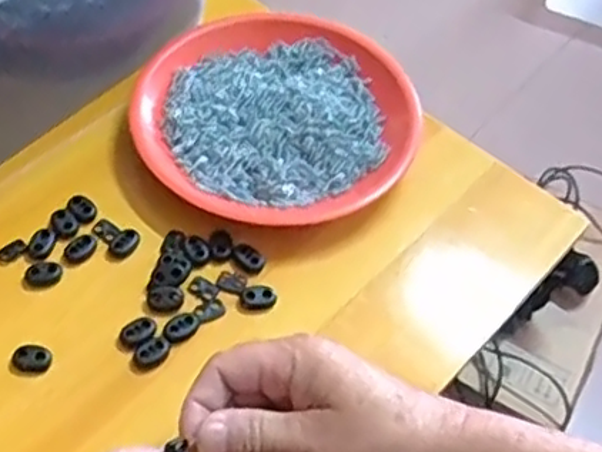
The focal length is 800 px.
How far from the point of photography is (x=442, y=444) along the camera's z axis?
36.6 centimetres

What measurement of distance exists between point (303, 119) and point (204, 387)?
223 mm

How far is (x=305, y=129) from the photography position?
1.787ft

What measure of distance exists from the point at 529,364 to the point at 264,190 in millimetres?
361

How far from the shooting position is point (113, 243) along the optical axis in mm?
500

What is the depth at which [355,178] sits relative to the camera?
531 mm

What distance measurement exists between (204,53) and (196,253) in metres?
0.170

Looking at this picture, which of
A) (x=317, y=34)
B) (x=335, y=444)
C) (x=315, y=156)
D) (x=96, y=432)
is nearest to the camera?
(x=335, y=444)

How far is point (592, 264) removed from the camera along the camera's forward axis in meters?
0.830

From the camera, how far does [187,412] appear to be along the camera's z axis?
386 millimetres

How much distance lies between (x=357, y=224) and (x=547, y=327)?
37.4 centimetres

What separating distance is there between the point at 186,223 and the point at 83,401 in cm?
13.0

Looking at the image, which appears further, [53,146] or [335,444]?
[53,146]

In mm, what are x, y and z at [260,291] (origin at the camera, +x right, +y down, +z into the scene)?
(-25, 39, 480)

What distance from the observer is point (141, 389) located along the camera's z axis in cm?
45.0

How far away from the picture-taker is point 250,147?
532mm

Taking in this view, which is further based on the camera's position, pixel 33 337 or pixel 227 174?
pixel 227 174

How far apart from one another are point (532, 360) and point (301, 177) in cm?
37.2

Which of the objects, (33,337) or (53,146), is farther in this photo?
(53,146)

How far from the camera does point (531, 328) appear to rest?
0.798m

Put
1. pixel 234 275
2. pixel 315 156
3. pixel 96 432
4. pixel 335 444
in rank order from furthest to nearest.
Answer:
1. pixel 315 156
2. pixel 234 275
3. pixel 96 432
4. pixel 335 444

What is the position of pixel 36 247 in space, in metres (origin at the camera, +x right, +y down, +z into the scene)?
(-0.166, 0.013, 0.494)

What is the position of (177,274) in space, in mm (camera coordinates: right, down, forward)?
(-74, 29, 480)
